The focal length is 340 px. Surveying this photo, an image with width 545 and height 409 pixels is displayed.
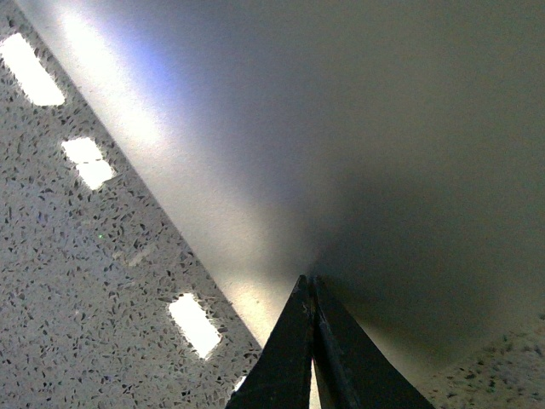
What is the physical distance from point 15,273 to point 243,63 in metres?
0.12

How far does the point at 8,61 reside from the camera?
12.9cm

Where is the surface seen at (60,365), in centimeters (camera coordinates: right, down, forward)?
(-8.5, 6.3, 13.5)

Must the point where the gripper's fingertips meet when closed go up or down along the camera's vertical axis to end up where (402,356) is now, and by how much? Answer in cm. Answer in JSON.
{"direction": "down", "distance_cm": 2.4}

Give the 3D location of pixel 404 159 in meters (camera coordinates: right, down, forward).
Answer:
(0.039, -0.014, 0.100)

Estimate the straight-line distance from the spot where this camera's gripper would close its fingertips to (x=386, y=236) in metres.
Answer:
0.03

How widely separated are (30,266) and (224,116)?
0.10 m

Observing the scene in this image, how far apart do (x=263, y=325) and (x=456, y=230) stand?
7.0 cm

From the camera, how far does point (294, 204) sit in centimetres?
10.9

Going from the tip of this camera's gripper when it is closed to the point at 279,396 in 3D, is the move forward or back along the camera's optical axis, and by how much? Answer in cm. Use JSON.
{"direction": "back", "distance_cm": 4.2}

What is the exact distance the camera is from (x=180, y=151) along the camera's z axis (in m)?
0.12

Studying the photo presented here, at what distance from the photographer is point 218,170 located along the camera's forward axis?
11.7 centimetres

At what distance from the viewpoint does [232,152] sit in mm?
114

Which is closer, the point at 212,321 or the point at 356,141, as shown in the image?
the point at 356,141

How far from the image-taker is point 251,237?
0.380 feet

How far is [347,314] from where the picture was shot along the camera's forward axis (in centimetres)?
8.0

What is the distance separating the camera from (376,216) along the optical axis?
102mm

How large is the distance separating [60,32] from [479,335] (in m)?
0.18

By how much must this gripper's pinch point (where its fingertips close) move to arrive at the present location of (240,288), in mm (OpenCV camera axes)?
(-19, 6, 19)

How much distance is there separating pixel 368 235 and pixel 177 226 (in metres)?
0.07

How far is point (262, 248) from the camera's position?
0.378ft

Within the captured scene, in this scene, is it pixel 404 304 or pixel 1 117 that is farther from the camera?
pixel 1 117

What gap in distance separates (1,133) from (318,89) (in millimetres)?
124

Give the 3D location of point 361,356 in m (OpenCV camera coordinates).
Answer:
(0.018, 0.030, 0.067)
